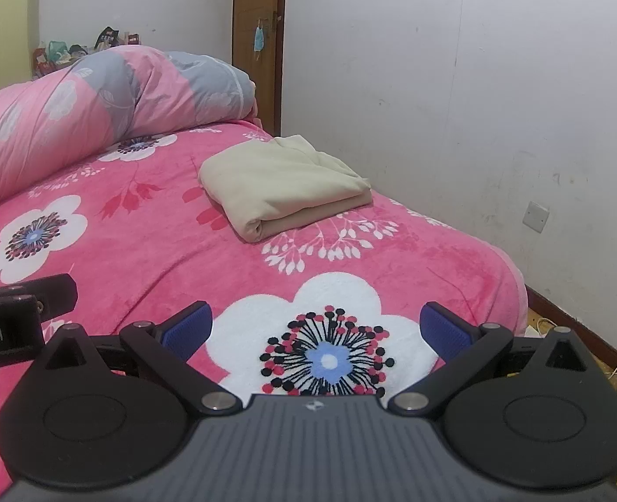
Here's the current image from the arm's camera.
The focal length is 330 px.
The range from the camera to the surface at x=556, y=312 is 36 inches.
The camera sees the surface at x=206, y=279 at a depth of 15 inches.
From the camera's viewpoint, the closer of the surface at x=257, y=243 and the surface at x=394, y=80 is the surface at x=257, y=243.
The distance from the camera to the surface at x=230, y=454 is 2 inches.
